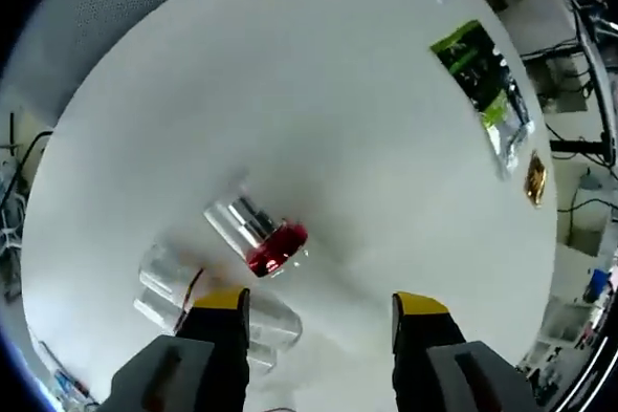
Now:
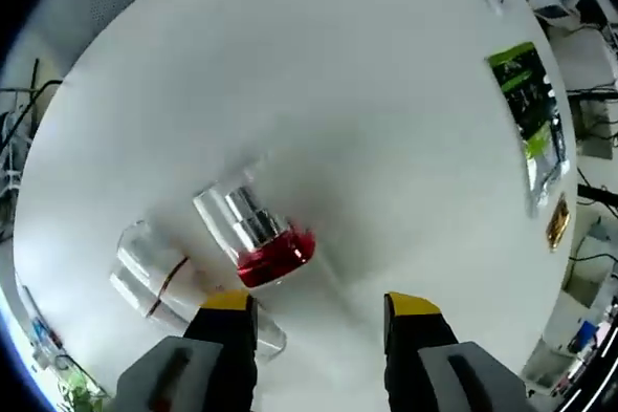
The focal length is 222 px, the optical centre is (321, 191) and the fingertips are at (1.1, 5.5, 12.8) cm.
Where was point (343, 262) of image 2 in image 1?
[336, 245]
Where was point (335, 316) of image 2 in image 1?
[340, 295]
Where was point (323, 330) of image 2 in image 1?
[331, 310]
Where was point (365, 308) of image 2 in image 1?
[364, 284]
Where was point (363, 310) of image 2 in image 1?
[364, 286]
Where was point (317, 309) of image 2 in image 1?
[322, 291]
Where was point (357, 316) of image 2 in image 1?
[359, 292]
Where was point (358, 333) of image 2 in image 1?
[364, 309]
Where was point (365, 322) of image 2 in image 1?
[367, 297]
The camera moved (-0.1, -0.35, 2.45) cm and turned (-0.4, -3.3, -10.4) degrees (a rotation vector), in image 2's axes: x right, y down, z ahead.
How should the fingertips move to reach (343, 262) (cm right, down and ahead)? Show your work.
Same point in image 1: (336, 245)
Lens distortion: too large to triangulate
Depth by eye ≈ 12.9 cm
Right of the camera ≈ 1.3 cm
Down from the camera ≈ 4.3 cm
Offset = (right, down, depth) − fingertips = (1.3, 4.3, 12.9) − (1.1, 5.5, 12.8) = (0.2, -1.2, 0.1) cm
Between the fingers? maybe
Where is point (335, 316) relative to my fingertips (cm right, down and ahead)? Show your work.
Same point in image 1: (340, 295)
Lens distortion: too large to triangulate
Depth by eye ≈ 13.7 cm
Right of the camera ≈ 1.0 cm
Down from the camera ≈ 8.6 cm
Offset = (right, down, depth) − fingertips = (1.0, 8.6, 13.7) − (1.1, 5.5, 12.8) = (-0.1, 3.1, 0.9) cm
Between the fingers? no
